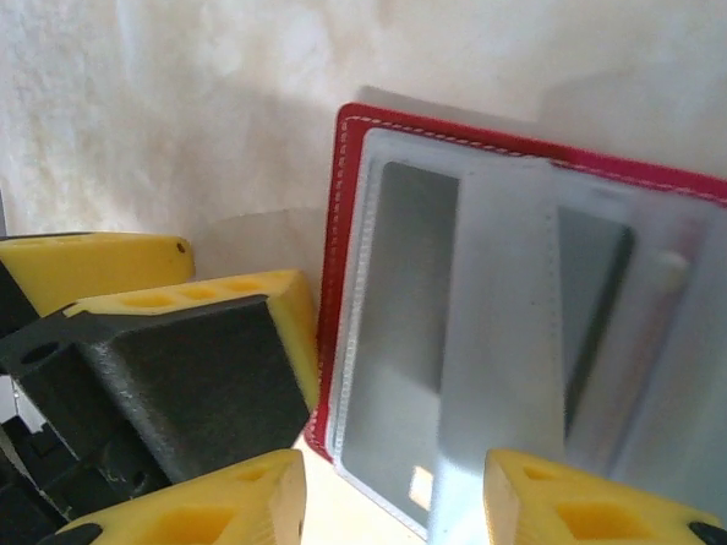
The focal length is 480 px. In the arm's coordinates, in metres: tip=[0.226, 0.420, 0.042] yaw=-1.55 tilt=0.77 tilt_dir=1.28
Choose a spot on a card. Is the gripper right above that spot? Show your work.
Card: at (404, 334)
Spot straight below the gripper: (433, 447)
Gap right in the picture ~ -0.021 m
Gap up in the picture ~ 0.017 m
Picture right, in the arm's axes = (cos(yaw), sin(yaw)) = (cos(-1.55), sin(-1.55)) = (0.021, -1.000)
Picture up, in the arm's axes = (-sin(yaw), cos(yaw)) = (1.000, 0.021)
Move = gap right * picture right + gap up * picture up = -0.021 * (0.021, -1.000) + 0.017 * (1.000, 0.021) = (0.017, 0.021) m
New position = tip + move = (0.226, 0.420) + (0.017, 0.021) = (0.243, 0.441) m
Length of the move = sqrt(0.017**2 + 0.021**2) = 0.027 m
Lined up (within 0.02 m)? 0.027 >= 0.02, so no
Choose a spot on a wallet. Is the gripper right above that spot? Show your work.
Wallet: at (332, 235)
Spot straight below the gripper: (433, 447)
Gap right in the picture ~ -0.047 m
Gap up in the picture ~ 0.040 m
Picture right, in the arm's axes = (cos(yaw), sin(yaw)) = (cos(-1.55), sin(-1.55)) = (0.021, -1.000)
Picture up, in the arm's axes = (-sin(yaw), cos(yaw)) = (1.000, 0.021)
Move = gap right * picture right + gap up * picture up = -0.047 * (0.021, -1.000) + 0.040 * (1.000, 0.021) = (0.039, 0.048) m
New position = tip + move = (0.226, 0.420) + (0.039, 0.048) = (0.265, 0.468) m
Length of the move = sqrt(0.039**2 + 0.048**2) = 0.062 m
Lined up (within 0.02 m)? 0.062 >= 0.02, so no
